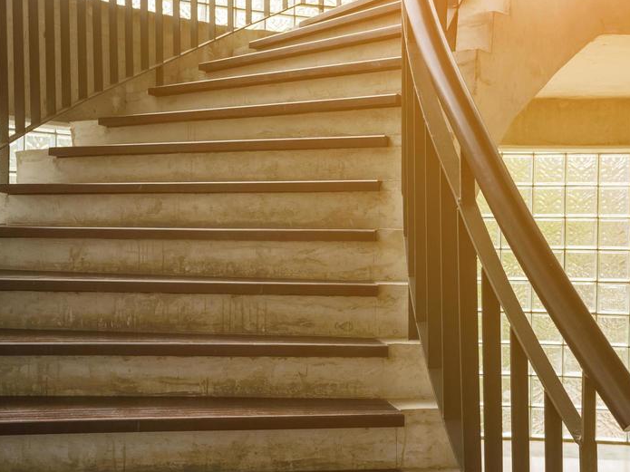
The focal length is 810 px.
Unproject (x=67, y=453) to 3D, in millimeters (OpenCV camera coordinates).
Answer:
(-623, 547, 1983)

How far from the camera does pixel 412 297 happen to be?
220 cm

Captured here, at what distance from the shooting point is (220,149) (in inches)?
124

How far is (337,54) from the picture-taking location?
3764 millimetres

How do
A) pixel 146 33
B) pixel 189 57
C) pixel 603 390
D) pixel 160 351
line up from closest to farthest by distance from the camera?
pixel 603 390 < pixel 160 351 < pixel 146 33 < pixel 189 57

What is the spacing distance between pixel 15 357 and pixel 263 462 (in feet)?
2.44

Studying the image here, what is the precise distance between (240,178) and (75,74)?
4.83ft

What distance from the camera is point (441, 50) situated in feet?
6.33

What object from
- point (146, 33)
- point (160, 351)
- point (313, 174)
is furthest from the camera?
point (146, 33)

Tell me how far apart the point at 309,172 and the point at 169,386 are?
1125mm

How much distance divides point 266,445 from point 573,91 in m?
4.65

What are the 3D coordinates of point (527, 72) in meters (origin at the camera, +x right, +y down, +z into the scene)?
(0.90, -0.70, 3.62)

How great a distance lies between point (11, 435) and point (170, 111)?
189 cm

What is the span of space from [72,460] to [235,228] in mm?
1028

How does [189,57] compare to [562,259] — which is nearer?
[189,57]

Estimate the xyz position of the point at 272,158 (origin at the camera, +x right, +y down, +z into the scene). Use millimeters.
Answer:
(-165, -293, 3104)

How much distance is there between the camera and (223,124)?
341 cm

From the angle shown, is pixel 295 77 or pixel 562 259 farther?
pixel 562 259

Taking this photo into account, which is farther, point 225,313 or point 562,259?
point 562,259

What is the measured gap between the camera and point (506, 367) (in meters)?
7.71

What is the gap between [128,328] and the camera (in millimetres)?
2471

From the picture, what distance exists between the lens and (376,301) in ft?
8.25

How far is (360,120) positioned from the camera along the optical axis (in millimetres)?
3214
